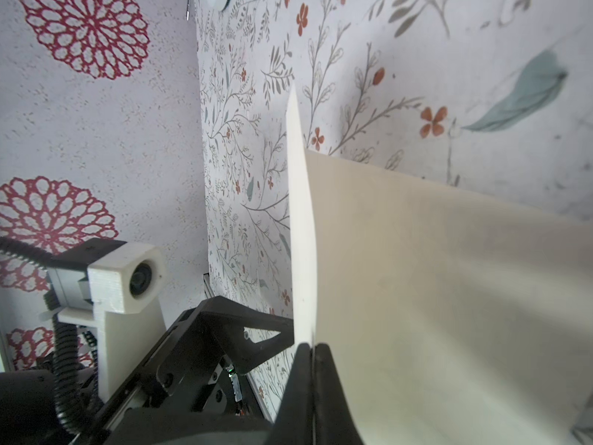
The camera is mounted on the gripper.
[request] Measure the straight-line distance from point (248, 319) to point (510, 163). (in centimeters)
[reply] It's about 18.3 cm.
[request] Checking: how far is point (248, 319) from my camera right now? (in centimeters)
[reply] 19.6 cm.
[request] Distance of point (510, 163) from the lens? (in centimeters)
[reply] Approximately 7.5 cm.
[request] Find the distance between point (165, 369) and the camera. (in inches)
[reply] I'd say 6.7 in.
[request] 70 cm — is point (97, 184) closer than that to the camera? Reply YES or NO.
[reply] YES.
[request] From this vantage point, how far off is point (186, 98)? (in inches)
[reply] Somewhere near 22.0 in.
